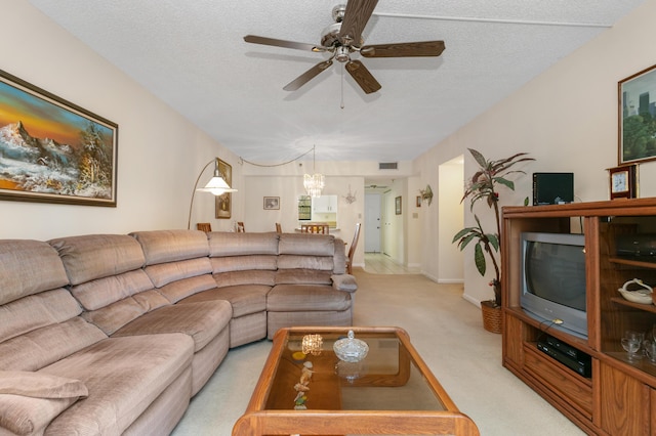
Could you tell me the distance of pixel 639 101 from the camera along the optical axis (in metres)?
1.82

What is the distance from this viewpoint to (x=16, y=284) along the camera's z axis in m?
1.34

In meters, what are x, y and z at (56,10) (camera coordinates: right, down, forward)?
(-1.78, -1.36, 1.88)

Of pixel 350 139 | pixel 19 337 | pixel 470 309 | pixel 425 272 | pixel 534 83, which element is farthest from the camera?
pixel 425 272

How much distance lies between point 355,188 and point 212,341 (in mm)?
5323

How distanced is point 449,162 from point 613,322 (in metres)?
3.64

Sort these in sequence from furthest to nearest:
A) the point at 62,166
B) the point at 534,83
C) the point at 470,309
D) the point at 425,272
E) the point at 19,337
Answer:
the point at 425,272, the point at 470,309, the point at 534,83, the point at 62,166, the point at 19,337

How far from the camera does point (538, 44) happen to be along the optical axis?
87.0 inches

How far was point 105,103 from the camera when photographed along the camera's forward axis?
8.09ft

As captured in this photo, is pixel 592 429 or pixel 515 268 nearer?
pixel 592 429

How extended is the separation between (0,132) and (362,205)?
591 cm

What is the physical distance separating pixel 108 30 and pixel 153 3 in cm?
55

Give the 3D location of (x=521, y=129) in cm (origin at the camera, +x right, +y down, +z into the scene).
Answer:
(199, -91, 295)

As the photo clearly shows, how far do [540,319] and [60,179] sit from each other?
3481 mm

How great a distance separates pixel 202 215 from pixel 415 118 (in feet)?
11.3

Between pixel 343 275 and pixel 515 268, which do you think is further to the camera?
pixel 343 275

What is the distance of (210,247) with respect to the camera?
3094 millimetres

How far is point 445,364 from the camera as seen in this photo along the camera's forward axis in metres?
2.29

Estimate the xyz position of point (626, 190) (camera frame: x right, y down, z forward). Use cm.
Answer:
(178, -16, 170)

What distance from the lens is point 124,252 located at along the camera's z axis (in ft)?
6.73

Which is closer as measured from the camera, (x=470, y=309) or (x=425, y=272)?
(x=470, y=309)

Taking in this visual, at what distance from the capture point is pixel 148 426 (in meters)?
1.27

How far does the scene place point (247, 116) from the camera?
3832 mm
